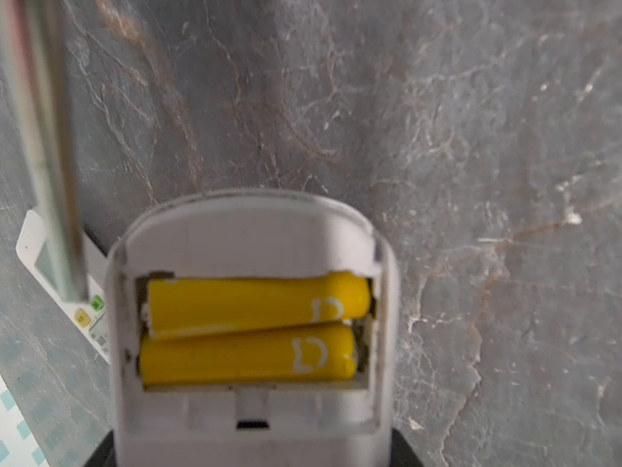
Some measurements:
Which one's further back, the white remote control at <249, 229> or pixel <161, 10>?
pixel <161, 10>
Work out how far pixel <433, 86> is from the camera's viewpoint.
about 4.2 in
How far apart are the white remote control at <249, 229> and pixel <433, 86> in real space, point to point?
about 2.5 in
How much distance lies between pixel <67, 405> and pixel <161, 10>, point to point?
about 14.4 in
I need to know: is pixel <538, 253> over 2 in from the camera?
yep
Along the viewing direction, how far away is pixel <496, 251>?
about 4.8 in
